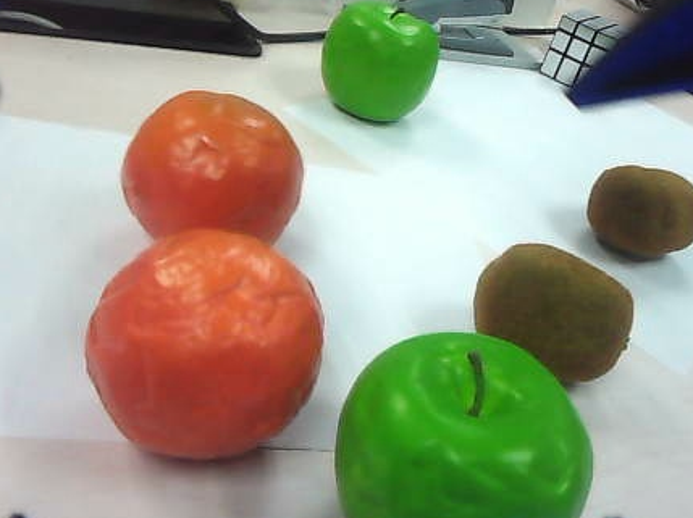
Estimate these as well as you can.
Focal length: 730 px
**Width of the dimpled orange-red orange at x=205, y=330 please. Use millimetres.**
Approx. 75 millimetres.

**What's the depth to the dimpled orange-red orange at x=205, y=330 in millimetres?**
Approx. 226 millimetres.

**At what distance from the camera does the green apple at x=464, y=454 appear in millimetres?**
Approx. 205 millimetres.

